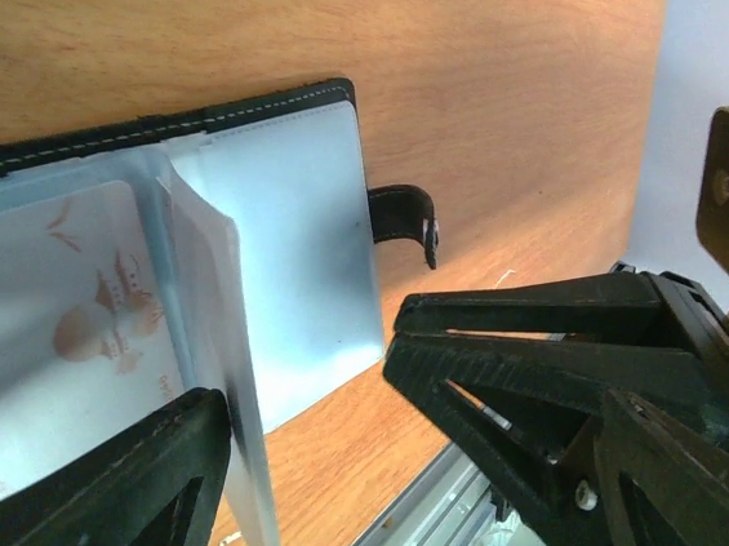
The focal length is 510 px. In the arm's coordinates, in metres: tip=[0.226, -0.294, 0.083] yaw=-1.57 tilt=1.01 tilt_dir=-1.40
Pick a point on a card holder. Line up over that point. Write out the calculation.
Card holder: at (150, 278)
Going straight down, the gripper lands at: (202, 327)
Gap right in the picture ~ -0.012 m
Gap up in the picture ~ 0.017 m
Picture right, in the arm's axes = (cos(yaw), sin(yaw)) = (cos(-1.57), sin(-1.57)) = (0.001, -1.000)
Picture up, in the arm's axes = (-sin(yaw), cos(yaw)) = (1.000, 0.001)
Move = gap right * picture right + gap up * picture up = -0.012 * (0.001, -1.000) + 0.017 * (1.000, 0.001) = (0.017, 0.012) m
Goal = tip + move = (0.226, -0.294) + (0.017, 0.012) = (0.243, -0.282) m
Length of the move = sqrt(0.017**2 + 0.012**2) = 0.021 m
Lined up to begin with (within 0.02 m)? 0.021 >= 0.02, so no
